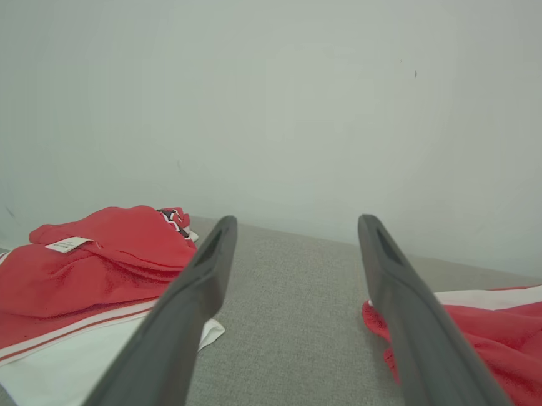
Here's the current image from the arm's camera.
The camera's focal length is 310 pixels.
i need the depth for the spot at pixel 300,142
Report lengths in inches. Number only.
22
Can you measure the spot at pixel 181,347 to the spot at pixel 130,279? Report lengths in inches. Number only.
10
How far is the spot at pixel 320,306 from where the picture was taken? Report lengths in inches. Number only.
12
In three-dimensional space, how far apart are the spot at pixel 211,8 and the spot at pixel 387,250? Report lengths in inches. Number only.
22
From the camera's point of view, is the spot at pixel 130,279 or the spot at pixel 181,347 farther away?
spot at pixel 130,279
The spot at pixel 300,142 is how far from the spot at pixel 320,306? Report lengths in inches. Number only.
13
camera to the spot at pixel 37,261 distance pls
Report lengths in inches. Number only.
11
